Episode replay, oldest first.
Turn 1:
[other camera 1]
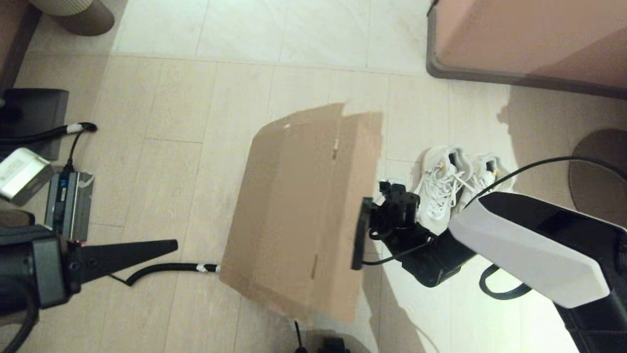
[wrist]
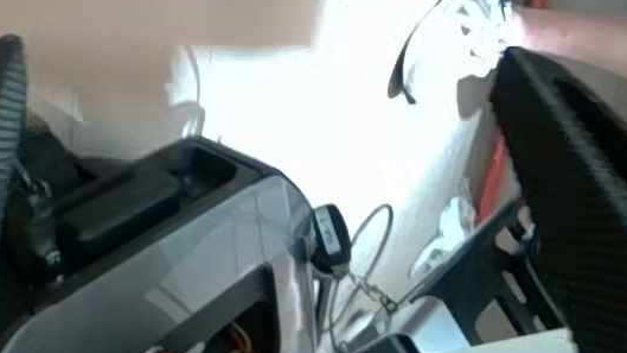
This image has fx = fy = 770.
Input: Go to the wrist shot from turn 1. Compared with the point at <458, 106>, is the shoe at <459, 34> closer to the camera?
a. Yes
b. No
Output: a
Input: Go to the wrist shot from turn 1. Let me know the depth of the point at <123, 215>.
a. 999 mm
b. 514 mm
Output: b
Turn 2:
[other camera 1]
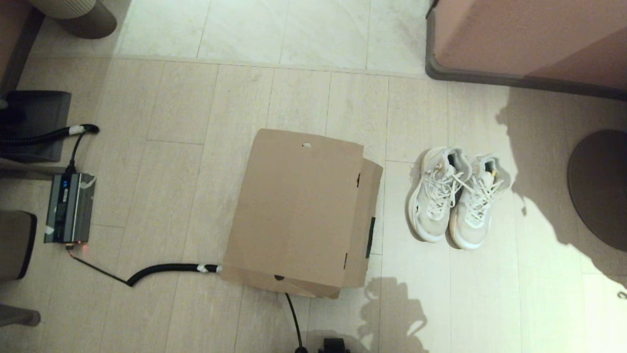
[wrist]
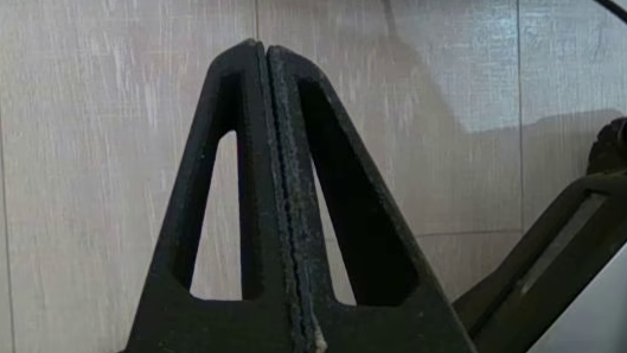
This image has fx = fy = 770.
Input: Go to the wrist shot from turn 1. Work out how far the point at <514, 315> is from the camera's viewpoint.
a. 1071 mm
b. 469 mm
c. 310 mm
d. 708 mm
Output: d
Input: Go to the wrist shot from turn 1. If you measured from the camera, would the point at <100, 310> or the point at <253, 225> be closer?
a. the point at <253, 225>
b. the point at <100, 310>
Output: b
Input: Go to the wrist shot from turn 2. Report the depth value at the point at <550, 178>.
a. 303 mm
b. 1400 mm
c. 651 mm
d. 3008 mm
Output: c
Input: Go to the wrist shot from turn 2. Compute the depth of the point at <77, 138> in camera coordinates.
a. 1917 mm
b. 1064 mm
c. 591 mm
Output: c
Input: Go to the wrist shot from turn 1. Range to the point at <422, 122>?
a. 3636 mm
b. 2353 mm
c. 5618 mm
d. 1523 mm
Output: d
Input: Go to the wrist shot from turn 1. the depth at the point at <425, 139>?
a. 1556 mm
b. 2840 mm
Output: a
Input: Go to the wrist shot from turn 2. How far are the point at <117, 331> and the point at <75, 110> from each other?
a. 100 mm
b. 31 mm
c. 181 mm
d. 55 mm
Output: c
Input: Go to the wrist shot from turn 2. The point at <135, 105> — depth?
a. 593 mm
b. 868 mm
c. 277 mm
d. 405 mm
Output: a
